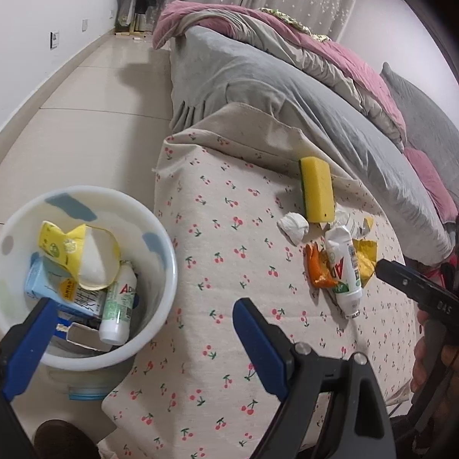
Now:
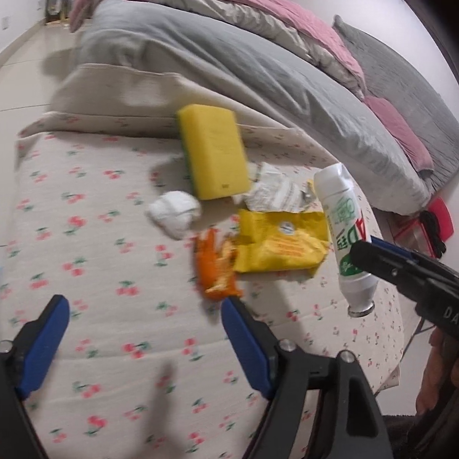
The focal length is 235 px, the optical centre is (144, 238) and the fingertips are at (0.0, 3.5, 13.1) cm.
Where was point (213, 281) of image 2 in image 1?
[319, 275]
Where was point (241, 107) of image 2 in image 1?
[330, 161]
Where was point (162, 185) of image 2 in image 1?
[282, 207]
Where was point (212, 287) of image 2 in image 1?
[318, 279]
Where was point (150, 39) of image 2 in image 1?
[287, 99]
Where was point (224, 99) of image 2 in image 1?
[322, 153]
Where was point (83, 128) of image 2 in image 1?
[228, 151]
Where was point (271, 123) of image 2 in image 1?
[345, 175]
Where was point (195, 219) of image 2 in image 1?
[305, 233]
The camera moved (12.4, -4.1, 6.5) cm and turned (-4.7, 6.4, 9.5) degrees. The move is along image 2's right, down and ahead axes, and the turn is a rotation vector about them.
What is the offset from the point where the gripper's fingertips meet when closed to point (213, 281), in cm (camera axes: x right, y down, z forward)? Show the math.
Same point in image 1: (319, 275)
Lens distortion: too large to triangulate
Depth ≈ 17.0 cm
Right of the camera ≈ 5.2 cm
Down from the camera ≈ 3.2 cm
Offset = (right, down, depth) - fingertips = (5.2, 3.2, 17.0) - (0.0, 3.5, 13.1) = (5.2, -0.3, 3.9) cm
Would the fingertips close on that exact spot? no
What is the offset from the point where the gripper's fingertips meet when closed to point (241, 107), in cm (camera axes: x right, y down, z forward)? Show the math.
Same point in image 1: (330, 161)
Lens distortion: too large to triangulate
Depth ≈ 21.8 cm
Right of the camera ≈ 10.9 cm
Down from the camera ≈ -14.7 cm
Offset = (right, down, depth) - fingertips = (10.9, -14.7, 21.8) - (0.0, 3.5, 13.1) = (10.9, -18.2, 8.7) cm
Would the fingertips close on that exact spot? no
